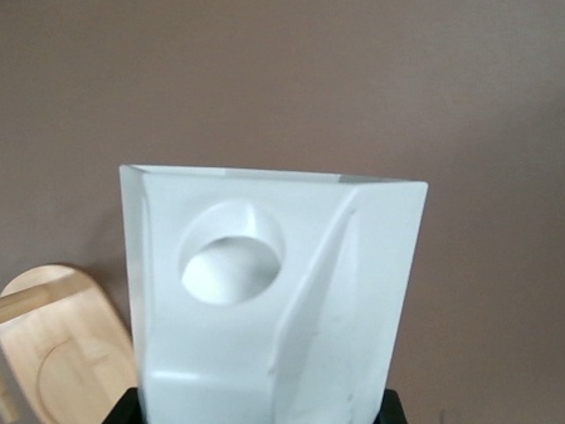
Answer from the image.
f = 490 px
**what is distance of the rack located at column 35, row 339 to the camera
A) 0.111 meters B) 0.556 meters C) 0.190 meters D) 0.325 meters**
B)

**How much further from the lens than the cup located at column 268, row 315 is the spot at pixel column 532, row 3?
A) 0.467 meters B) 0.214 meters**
A)

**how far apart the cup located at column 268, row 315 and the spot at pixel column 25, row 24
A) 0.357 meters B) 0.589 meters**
B)

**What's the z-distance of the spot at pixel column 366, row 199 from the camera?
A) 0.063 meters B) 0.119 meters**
B)

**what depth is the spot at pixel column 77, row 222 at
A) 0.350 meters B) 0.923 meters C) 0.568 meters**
C)

